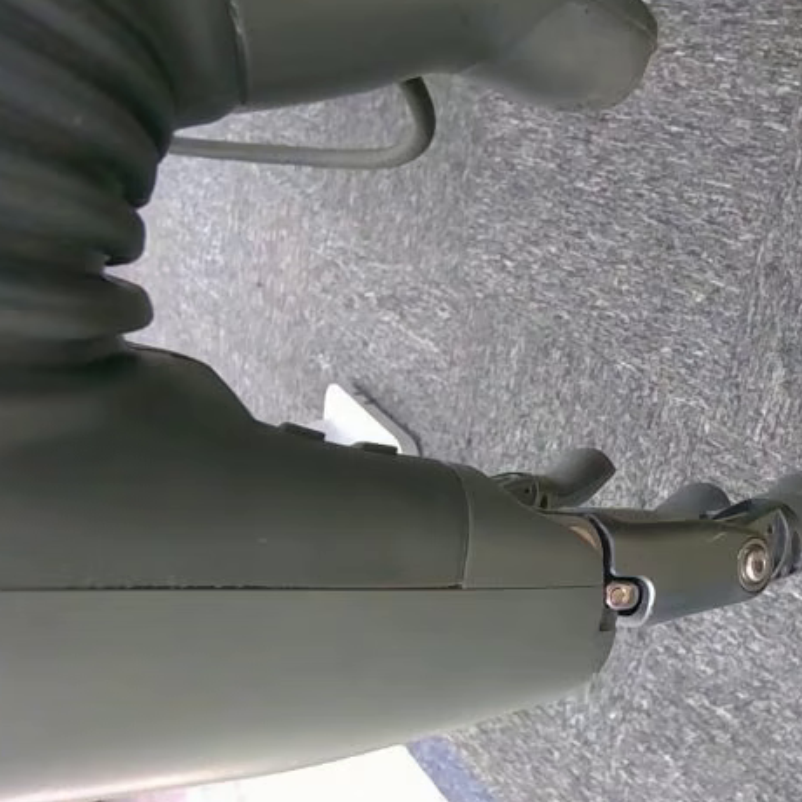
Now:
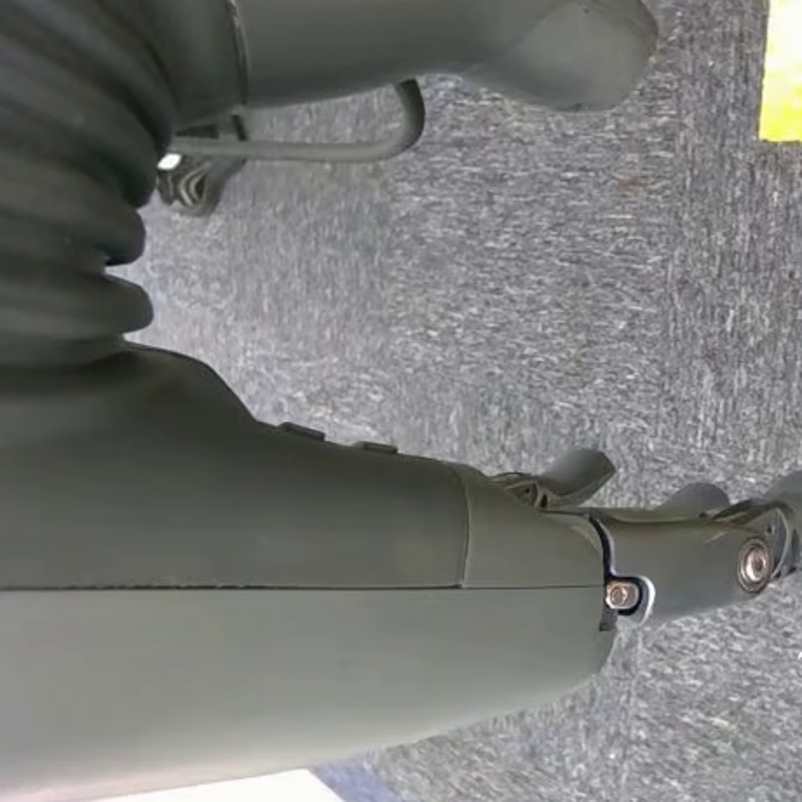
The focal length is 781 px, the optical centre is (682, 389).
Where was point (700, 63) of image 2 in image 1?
out of view
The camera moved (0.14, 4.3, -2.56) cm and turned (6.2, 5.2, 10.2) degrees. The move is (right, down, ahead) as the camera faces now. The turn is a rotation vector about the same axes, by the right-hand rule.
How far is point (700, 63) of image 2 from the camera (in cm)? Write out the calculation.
In image 1: out of view, so can't triangulate
Estimated depth: about 49.2 cm
